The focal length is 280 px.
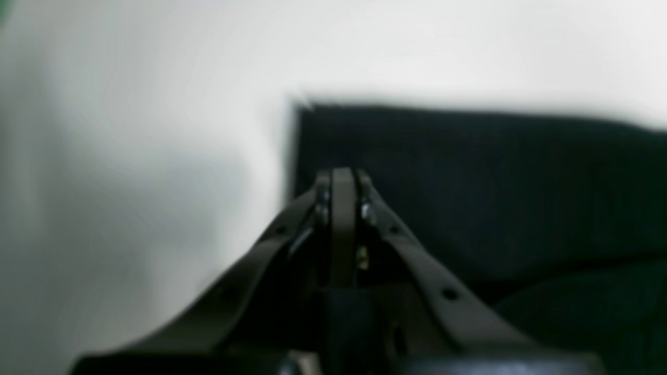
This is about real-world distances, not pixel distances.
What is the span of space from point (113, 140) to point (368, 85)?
0.201 m

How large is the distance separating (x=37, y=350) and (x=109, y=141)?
17.8 cm

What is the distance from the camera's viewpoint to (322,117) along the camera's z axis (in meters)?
0.206

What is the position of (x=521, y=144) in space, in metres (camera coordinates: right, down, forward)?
(0.125, -0.032, 0.193)

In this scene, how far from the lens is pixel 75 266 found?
22.0 cm

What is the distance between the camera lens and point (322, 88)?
0.207 meters

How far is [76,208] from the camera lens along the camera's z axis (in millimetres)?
220

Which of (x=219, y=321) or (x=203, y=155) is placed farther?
(x=203, y=155)

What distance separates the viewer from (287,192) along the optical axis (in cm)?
21.2

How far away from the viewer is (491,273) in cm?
19.7

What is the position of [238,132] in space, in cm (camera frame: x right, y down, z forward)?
(-7.5, -4.3, 21.2)

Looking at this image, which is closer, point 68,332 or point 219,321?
point 219,321

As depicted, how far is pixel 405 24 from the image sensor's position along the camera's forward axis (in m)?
0.206

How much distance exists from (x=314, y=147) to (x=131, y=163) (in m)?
0.144

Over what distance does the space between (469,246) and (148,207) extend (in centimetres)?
24.0

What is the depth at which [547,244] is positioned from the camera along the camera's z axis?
0.196 m

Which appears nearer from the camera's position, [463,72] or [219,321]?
[219,321]

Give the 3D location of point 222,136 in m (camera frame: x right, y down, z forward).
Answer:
(-0.087, -0.040, 0.212)

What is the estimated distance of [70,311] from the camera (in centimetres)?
22.0

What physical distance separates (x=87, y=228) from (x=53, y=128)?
0.085m

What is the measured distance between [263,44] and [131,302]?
22.2cm
